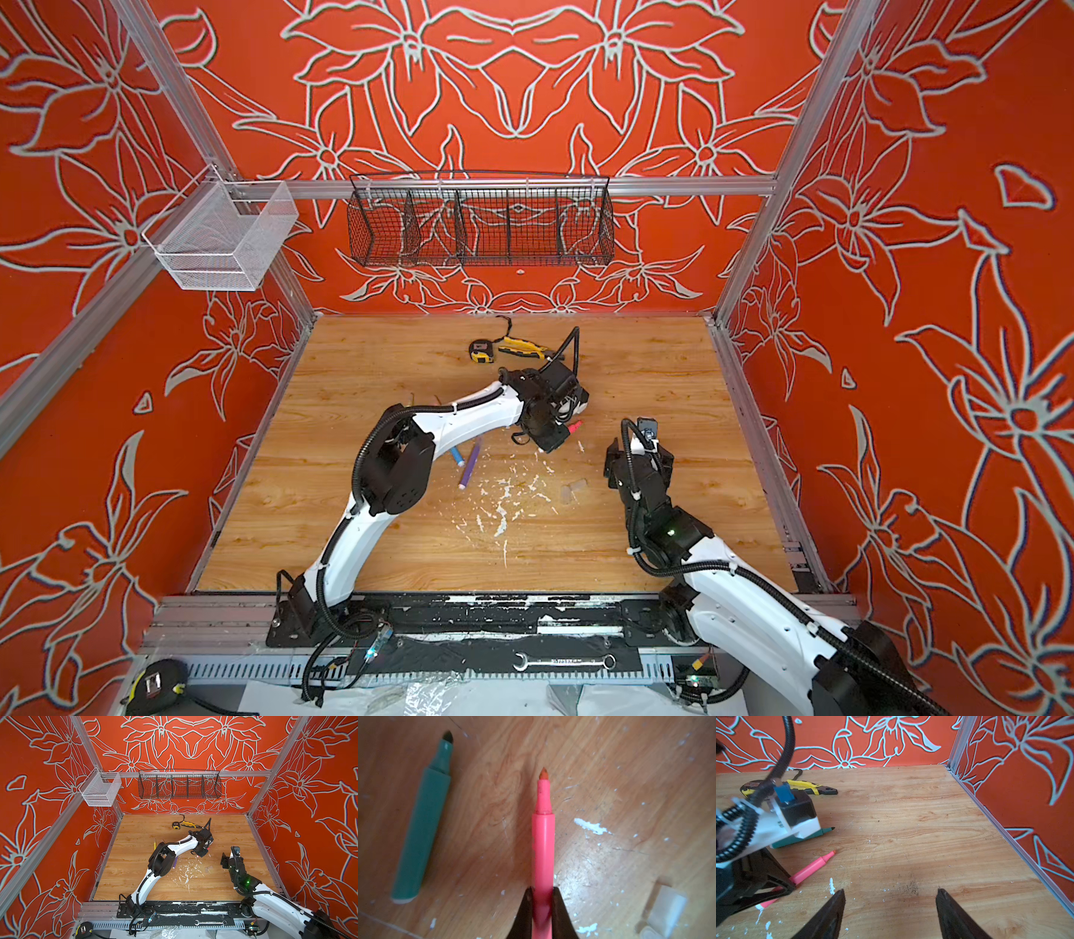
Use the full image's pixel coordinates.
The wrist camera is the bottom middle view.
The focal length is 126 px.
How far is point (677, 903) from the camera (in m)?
0.104
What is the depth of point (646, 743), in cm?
9.6
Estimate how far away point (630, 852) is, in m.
0.108
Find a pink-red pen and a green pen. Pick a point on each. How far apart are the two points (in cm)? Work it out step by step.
Pink-red pen: pixel (543, 841), depth ≈ 7.7 cm
Green pen: pixel (422, 835), depth ≈ 9.0 cm
Gap across the image ≈ 8.7 cm
Depth gap = 9.0 - 7.7 = 1.3 cm
Straight-line distance = sqrt(gap across the image^2 + depth gap^2) = sqrt(8.7^2 + 1.3^2) = 8.8 cm
